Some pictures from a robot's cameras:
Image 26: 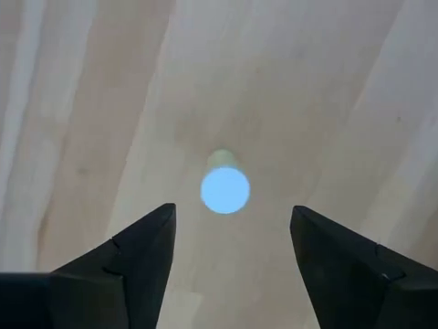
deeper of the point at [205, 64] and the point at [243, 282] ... point at [243, 282]
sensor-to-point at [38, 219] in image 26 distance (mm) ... 230
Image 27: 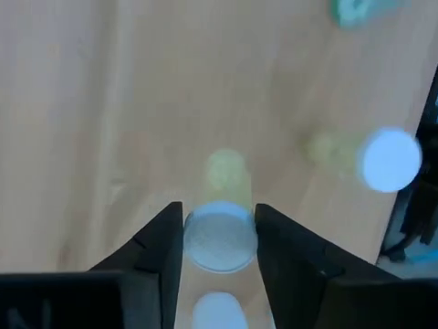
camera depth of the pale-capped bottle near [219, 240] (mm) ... 96
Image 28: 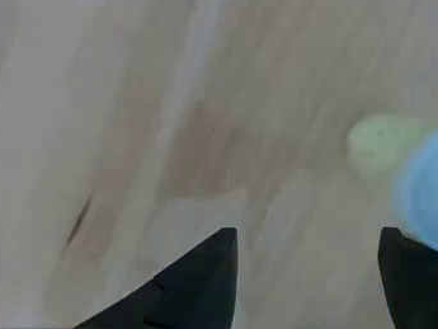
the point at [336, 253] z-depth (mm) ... 149
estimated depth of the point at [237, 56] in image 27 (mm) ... 175
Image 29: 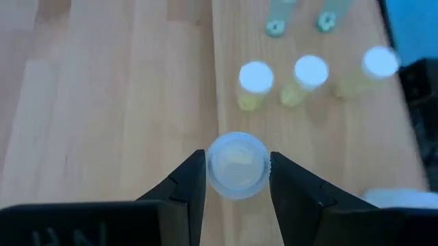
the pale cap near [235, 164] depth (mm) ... 102
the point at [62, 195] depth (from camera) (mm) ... 257
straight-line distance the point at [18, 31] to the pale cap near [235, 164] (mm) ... 391
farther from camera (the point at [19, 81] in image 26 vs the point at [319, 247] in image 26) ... point at [19, 81] in image 26
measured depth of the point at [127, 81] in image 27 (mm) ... 166
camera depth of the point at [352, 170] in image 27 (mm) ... 142
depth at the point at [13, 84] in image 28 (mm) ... 186
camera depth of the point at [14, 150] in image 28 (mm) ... 193
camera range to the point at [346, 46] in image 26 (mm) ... 201
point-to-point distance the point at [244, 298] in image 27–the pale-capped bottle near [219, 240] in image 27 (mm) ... 127
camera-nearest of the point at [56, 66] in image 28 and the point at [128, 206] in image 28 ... point at [128, 206] in image 28
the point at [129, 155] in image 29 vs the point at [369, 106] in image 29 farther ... point at [129, 155] in image 29
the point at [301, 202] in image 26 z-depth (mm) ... 230
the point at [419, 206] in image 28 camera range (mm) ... 84
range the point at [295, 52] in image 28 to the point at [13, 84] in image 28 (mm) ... 123
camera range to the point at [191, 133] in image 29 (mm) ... 273
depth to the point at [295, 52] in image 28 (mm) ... 132
